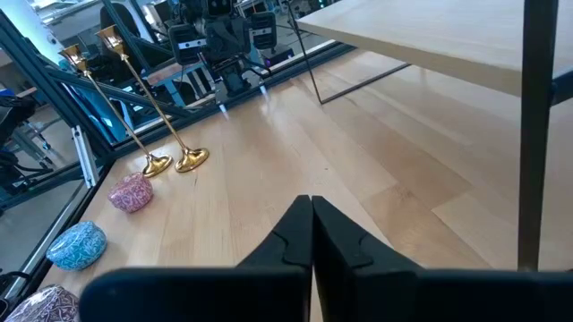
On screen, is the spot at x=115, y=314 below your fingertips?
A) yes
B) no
A
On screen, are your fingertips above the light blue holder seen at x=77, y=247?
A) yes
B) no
A
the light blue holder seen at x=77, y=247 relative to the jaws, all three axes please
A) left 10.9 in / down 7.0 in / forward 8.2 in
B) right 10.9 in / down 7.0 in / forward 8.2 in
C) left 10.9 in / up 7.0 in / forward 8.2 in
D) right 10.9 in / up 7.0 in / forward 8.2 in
A
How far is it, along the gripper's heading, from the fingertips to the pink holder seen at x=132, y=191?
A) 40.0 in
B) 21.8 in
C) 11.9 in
C
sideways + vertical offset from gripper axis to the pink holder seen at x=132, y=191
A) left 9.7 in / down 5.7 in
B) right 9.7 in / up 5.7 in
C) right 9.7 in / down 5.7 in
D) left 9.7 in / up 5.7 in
A
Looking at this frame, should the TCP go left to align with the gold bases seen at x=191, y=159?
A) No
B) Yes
B
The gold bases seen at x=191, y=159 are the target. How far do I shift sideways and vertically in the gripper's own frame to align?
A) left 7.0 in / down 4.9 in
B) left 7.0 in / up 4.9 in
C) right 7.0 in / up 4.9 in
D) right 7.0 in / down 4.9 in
A
